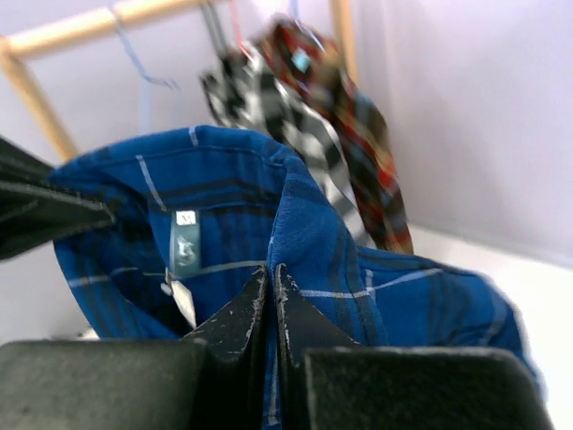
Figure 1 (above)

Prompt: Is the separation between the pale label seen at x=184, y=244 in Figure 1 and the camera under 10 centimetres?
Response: nope

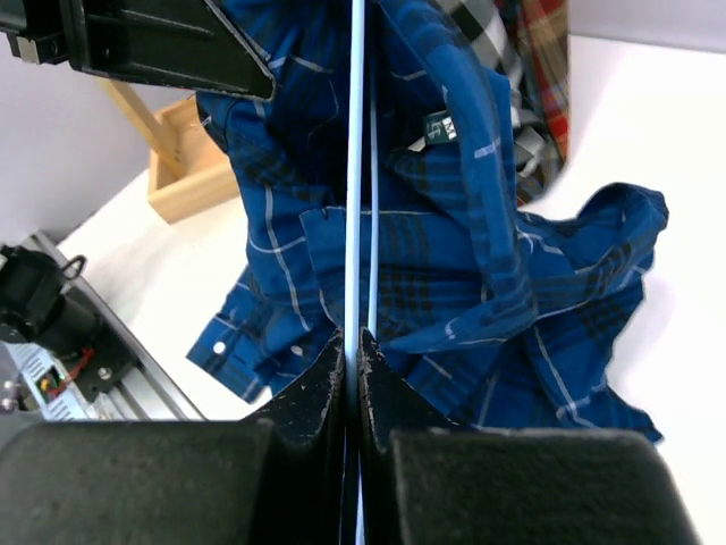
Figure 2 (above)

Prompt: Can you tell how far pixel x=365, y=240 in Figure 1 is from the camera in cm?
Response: 60.1 centimetres

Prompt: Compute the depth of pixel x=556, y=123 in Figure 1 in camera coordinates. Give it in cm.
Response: 58.5 centimetres

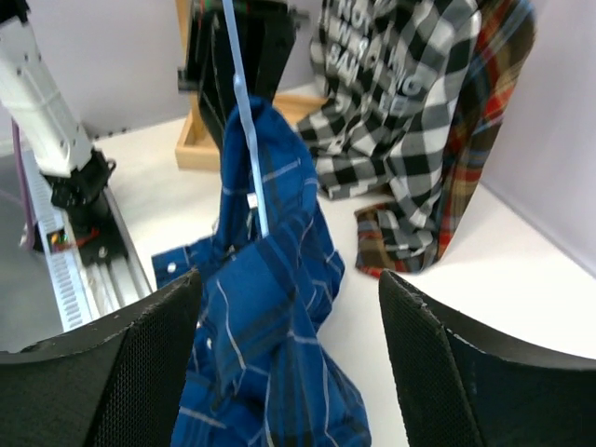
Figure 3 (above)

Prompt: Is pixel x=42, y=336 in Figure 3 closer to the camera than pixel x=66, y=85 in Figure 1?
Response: yep

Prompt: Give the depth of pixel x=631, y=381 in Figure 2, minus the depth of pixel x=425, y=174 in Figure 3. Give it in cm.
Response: -21.6 centimetres

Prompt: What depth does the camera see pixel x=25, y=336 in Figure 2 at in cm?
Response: 47.5 centimetres

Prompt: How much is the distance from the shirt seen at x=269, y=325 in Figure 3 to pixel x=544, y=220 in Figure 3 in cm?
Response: 77.2 centimetres

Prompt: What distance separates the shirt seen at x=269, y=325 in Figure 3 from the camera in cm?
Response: 18.1 centimetres

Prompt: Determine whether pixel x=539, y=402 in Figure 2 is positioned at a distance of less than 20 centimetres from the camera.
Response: nope

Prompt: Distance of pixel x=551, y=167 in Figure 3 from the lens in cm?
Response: 69.7 centimetres

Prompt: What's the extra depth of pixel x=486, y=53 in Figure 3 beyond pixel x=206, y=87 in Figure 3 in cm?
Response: 24.7 centimetres

